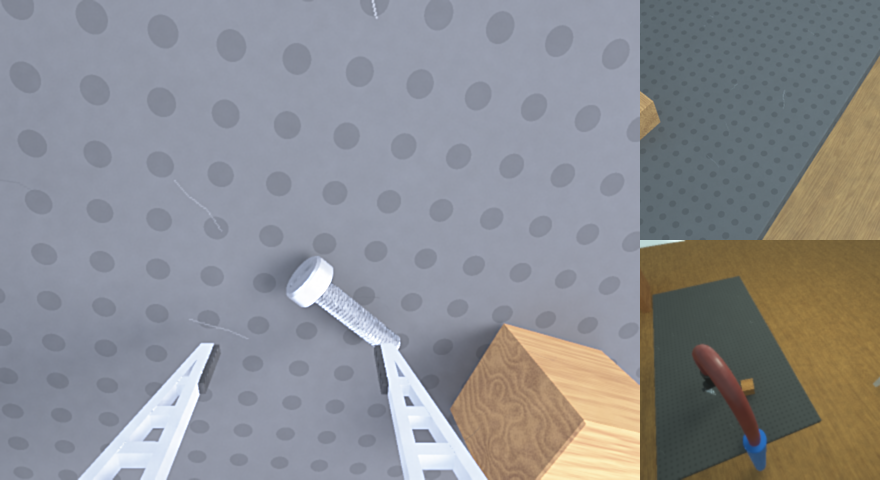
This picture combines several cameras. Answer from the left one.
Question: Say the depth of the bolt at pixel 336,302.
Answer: The bolt at pixel 336,302 sits about 142 mm away.

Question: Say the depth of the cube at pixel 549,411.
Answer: The cube at pixel 549,411 sits about 132 mm away.

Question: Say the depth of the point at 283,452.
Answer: The point at 283,452 sits about 192 mm away.

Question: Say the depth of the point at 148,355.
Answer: The point at 148,355 sits about 164 mm away.

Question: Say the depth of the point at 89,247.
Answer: The point at 89,247 sits about 143 mm away.

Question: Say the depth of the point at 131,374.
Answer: The point at 131,374 sits about 167 mm away.

